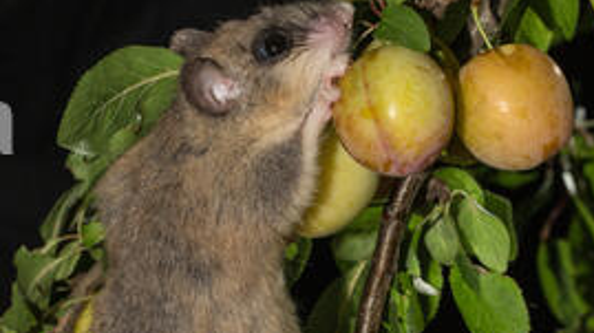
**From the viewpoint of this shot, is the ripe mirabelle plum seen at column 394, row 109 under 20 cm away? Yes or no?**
no

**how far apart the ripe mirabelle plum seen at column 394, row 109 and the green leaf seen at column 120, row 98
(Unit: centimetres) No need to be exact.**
8 cm

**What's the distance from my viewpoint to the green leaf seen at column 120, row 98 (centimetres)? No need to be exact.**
46 cm

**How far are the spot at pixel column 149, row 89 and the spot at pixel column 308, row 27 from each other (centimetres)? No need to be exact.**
5 cm

